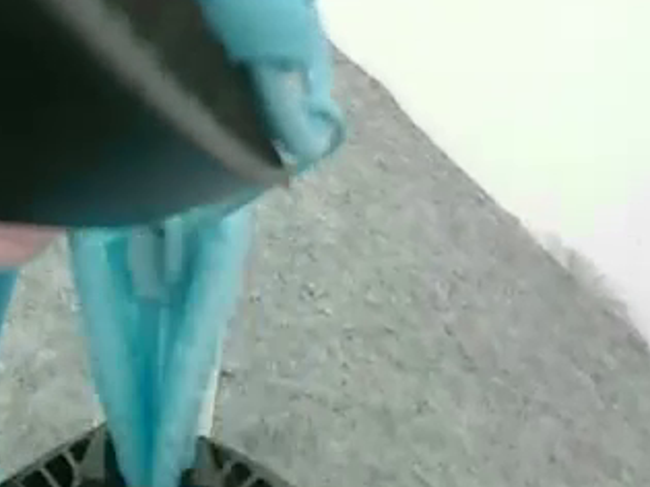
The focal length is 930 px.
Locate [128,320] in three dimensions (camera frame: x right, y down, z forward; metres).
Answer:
(-0.025, 0.010, 0.116)

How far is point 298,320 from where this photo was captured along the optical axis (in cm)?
36.2

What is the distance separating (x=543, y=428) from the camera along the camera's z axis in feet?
1.251

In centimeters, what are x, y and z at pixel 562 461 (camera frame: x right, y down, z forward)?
(9.2, 8.5, 37.4)

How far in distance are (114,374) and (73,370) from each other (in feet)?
0.654

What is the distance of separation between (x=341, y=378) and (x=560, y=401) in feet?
0.327

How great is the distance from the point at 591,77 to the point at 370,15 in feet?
0.390

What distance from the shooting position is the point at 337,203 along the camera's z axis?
418 mm

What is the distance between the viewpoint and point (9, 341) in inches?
11.94

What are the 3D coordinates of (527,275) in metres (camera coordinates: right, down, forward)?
(0.092, 0.015, 0.440)

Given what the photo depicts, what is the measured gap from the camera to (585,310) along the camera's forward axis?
0.442 m

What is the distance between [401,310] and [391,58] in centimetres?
15.5

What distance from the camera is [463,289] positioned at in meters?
0.415

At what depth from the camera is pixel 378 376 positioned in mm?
362

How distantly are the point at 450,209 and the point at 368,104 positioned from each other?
7.1cm

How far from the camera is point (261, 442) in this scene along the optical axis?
31.9 cm

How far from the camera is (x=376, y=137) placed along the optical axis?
460 millimetres
